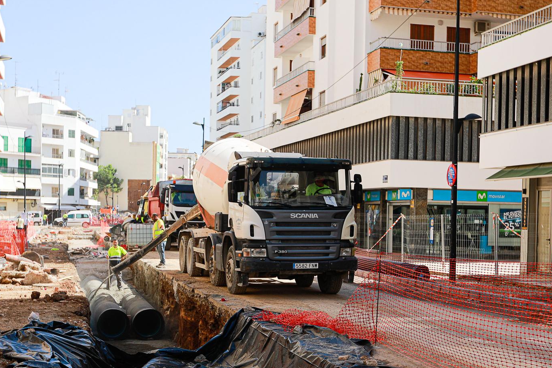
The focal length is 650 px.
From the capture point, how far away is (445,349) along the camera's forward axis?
904 cm

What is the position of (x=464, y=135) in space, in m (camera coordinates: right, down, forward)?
(8.48, -2.15, 29.84)

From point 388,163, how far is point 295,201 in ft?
54.0

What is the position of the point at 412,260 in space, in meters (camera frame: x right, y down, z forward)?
(4.76, 2.66, 22.76)

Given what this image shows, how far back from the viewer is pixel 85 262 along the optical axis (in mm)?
31955

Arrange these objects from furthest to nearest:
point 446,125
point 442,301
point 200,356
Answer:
point 446,125, point 442,301, point 200,356

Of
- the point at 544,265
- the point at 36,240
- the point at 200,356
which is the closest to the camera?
the point at 200,356

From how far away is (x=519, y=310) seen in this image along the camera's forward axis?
1237cm

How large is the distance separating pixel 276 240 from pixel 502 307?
188 inches

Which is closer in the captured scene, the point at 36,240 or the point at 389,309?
the point at 389,309

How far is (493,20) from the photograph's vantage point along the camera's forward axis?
33420 mm

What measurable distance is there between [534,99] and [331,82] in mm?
17991

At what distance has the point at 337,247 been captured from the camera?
44.6 feet

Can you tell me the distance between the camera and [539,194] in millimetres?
21701

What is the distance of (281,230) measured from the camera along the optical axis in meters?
13.2

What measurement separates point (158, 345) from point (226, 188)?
14.1 ft

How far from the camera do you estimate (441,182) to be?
2917 cm

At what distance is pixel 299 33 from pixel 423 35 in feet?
32.9

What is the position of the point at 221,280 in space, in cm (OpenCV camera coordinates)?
(-131, 229, 1546)

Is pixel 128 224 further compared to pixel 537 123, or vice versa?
pixel 128 224

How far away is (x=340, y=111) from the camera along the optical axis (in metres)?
34.1

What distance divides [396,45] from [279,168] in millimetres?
21096

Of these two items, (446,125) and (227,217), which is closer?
(227,217)
